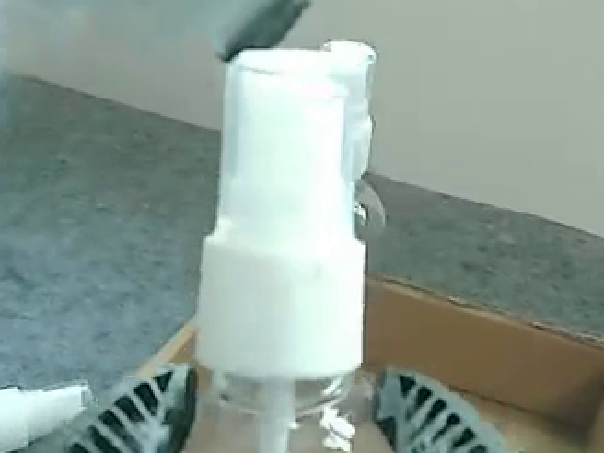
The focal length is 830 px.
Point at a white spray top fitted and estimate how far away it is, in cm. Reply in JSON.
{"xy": [284, 253], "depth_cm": 10.4}
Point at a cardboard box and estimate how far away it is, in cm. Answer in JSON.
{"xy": [553, 389], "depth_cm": 31.9}
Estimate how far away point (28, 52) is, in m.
0.581
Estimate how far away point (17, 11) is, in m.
0.570
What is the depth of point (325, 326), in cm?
10.8
